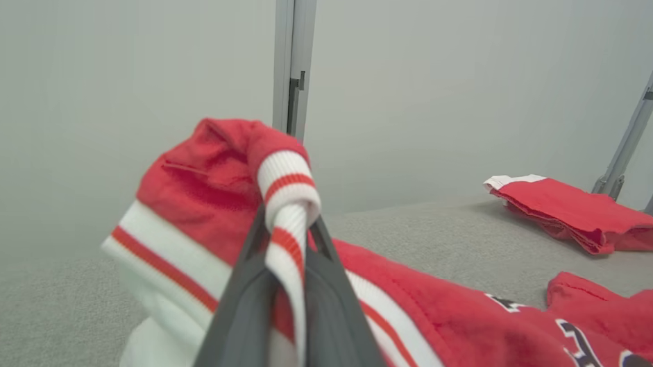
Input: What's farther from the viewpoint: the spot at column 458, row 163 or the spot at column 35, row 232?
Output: The spot at column 458, row 163.
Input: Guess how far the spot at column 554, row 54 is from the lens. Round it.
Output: 83 cm.
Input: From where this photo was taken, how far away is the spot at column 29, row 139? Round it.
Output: 47 cm.
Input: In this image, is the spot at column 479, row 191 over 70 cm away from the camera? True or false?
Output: True.
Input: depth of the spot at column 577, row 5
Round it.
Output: 79 cm.
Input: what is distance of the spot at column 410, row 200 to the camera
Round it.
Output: 84 cm.
